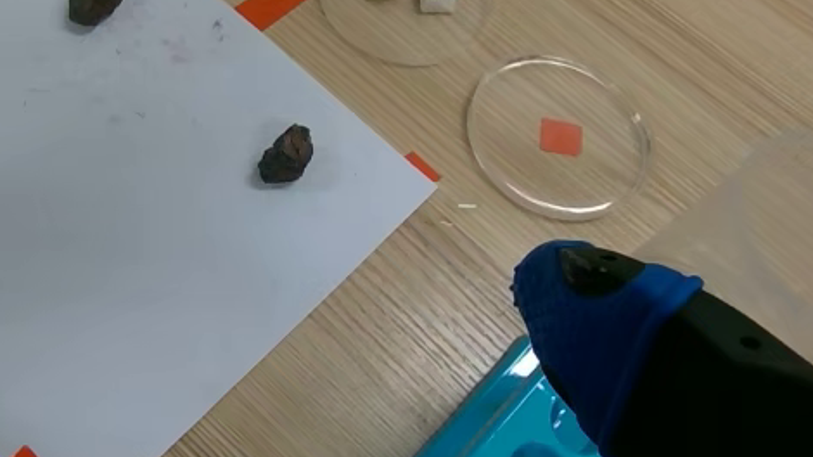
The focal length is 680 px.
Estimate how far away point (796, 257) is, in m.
0.34
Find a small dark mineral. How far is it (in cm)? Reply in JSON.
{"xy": [286, 160], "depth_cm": 30.5}
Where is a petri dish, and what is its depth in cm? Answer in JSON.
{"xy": [559, 139], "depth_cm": 35.0}
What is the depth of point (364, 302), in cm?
30.3
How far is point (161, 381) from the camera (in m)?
0.28
